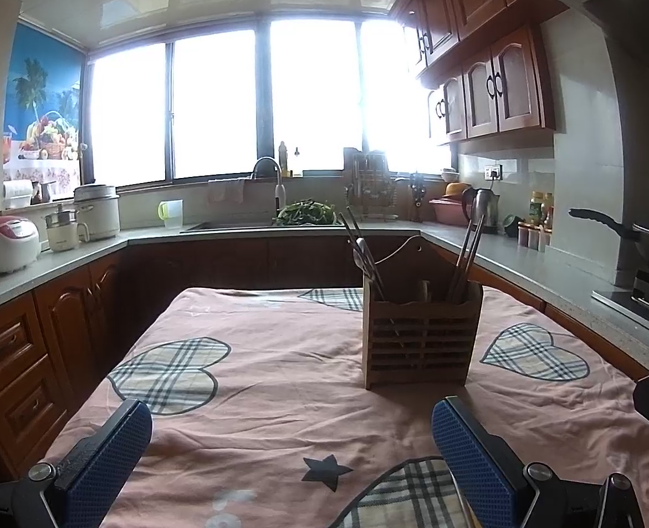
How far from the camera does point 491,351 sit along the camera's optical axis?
504 mm

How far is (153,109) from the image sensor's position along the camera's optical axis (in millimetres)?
2048

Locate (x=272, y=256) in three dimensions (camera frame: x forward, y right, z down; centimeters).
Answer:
(156.2, -23.6, -3.6)

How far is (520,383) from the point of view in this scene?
1.330ft

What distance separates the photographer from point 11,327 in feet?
2.252

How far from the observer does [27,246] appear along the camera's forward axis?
36.45 inches

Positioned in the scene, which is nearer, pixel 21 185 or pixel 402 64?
pixel 21 185

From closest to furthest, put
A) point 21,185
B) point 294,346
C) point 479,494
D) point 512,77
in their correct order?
point 479,494, point 294,346, point 512,77, point 21,185

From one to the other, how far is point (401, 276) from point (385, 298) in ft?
0.122

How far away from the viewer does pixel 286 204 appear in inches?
80.74

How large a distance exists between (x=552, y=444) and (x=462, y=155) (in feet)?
7.349

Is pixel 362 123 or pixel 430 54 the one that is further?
pixel 362 123

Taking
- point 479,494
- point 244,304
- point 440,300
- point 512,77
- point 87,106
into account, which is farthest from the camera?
point 87,106

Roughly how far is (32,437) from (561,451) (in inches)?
51.35

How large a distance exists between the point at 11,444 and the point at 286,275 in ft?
4.380

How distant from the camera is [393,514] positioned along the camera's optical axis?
0.222 meters

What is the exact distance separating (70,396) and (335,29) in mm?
2656

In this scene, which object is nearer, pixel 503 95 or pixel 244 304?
pixel 244 304

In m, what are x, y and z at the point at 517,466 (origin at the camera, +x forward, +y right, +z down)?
(0.066, 0.051, 0.049)

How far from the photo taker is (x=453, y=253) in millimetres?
1225

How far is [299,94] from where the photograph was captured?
7.024ft

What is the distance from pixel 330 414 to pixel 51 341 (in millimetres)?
1081

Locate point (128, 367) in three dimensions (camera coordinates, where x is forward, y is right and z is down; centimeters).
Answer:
(43.1, -28.9, 15.0)
